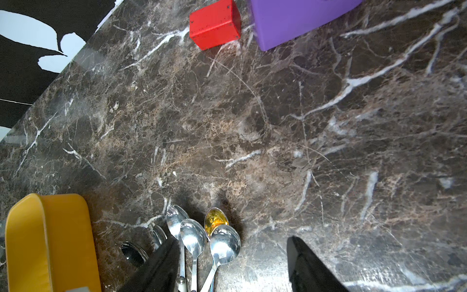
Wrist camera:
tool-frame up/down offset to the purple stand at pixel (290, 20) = 12.2 cm up
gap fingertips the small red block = 21.0 cm
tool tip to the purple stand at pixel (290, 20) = 18.8 cm
